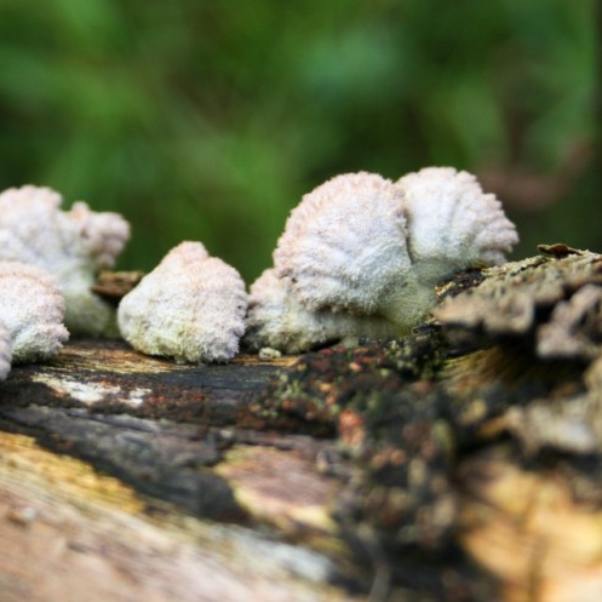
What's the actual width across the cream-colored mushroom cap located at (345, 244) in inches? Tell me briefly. Something like 0.7in.
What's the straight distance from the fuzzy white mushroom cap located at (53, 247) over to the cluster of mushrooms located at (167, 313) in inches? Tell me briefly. About 1.0in, straight-line.
